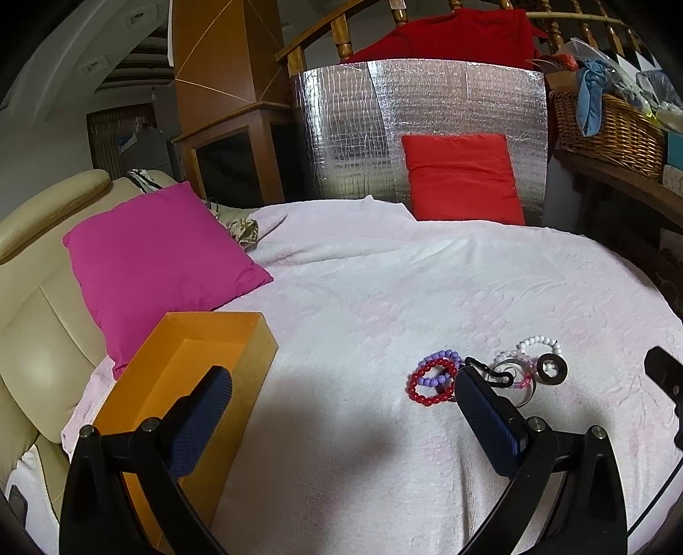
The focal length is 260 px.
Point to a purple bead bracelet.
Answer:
(435, 382)

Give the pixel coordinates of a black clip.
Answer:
(487, 370)

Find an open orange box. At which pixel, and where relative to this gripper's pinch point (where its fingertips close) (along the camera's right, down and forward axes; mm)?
(187, 384), offset (-219, 95, 182)

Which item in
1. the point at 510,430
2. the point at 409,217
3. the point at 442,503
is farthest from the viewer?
the point at 409,217

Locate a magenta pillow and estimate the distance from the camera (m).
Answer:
[157, 268], 0.404 m

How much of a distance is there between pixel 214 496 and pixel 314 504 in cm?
10.0

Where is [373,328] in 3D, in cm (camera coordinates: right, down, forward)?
(4.5, 5.0, 36.3)

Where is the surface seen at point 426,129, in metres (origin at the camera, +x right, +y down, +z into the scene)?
(0.318, -0.611, 0.805)

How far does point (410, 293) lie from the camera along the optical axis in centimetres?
41.6

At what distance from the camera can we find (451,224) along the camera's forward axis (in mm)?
625

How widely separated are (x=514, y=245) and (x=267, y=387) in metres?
0.589

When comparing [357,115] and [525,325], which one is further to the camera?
[357,115]

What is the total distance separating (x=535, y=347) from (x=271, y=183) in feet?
3.003

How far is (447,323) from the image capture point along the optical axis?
0.346 metres

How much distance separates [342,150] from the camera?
0.932m

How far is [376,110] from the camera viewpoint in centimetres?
80.6

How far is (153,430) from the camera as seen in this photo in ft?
0.197

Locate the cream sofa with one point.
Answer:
(38, 341)

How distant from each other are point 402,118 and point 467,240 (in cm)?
58.6

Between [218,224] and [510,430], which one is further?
[218,224]

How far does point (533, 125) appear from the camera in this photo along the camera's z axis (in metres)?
0.639

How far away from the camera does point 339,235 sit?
0.618 metres

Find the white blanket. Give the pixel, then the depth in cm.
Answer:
[363, 299], 42.9 cm
